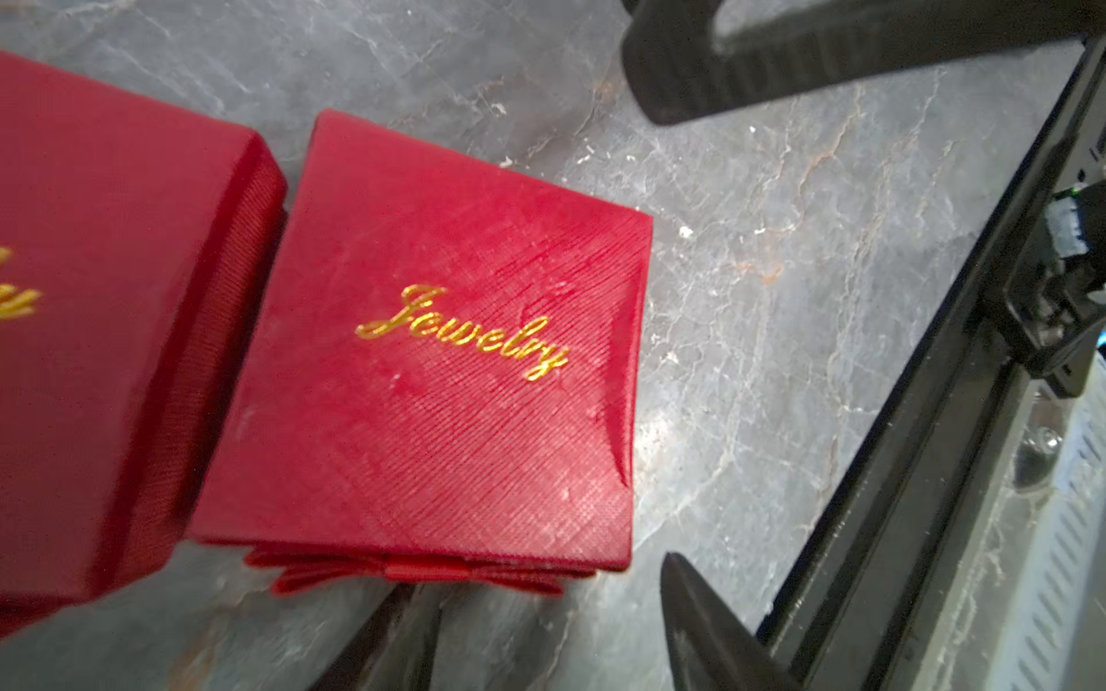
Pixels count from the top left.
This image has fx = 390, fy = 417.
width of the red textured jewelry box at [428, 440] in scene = 8.1 centimetres
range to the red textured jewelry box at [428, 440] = 7.9 centimetres
